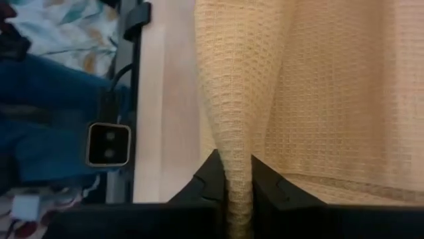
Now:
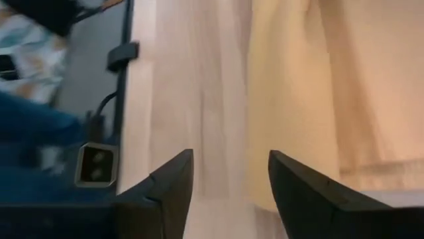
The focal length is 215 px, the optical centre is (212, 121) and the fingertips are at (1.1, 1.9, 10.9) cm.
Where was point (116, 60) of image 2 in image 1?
[130, 27]
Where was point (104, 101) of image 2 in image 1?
[118, 74]
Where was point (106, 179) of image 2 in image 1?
[121, 159]
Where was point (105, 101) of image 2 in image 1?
[119, 74]
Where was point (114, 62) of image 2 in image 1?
[129, 29]
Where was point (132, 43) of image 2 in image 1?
[145, 4]
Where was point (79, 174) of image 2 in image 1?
[88, 155]
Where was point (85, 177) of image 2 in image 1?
[94, 159]
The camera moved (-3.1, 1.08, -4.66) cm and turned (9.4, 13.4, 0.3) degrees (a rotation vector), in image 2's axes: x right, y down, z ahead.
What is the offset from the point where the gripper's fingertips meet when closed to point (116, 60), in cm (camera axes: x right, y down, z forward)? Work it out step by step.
In image 1: (130, 27)
Lens distortion: small
Corrected for the turn = (130, 27) rotated by (-9.4, -13.4, -0.3) degrees = (72, 58)
Shift in x = 72 − 116 = -44 px
Pixels from centre = 72 − 212 = -140 px
Depth = (focal length × move right − pixels from centre × move ahead) / shift = (215 × (-3.1) − (-140) × (-4.66)) / (-44) = (-666.5 − 652.4) / (-44) = -1318.9 / (-44) = 30.0 cm
Right of the camera ≈ -13.6 cm
Down from the camera ≈ -8.5 cm
From the fingertips = (right, down, depth) − fingertips = (-13.6, -8.5, 30.0) − (1.1, 1.9, 10.9) = (-14.7, -10.4, 19.1) cm
Between the fingers? no
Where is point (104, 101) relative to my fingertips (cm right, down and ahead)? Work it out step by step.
In image 1: (118, 74)
Lens distortion: small
Corrected for the turn = (118, 74) rotated by (-9.4, -13.4, -0.3) degrees = (53, 107)
Shift in x = 53 − 104 = -51 px
Pixels from centre = 53 − 212 = -159 px
Depth = (focal length × move right − pixels from centre × move ahead) / shift = (215 × (-3.1) − (-159) × (-4.66)) / (-51) = (-666.5 − 740.94) / (-51) = -1407.44 / (-51) = 27.6 cm
Right of the camera ≈ -14.1 cm
Down from the camera ≈ -2.6 cm
From the fingertips = (right, down, depth) − fingertips = (-14.1, -2.6, 27.6) − (1.1, 1.9, 10.9) = (-15.2, -4.5, 16.7) cm
Between the fingers? no
